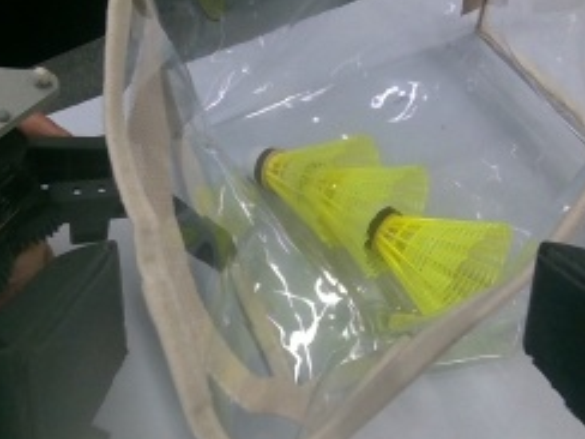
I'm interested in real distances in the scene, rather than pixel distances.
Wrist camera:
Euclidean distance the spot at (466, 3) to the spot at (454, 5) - 5.2 cm
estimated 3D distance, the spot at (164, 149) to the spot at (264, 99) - 18.4 cm
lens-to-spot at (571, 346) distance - 8.5 cm
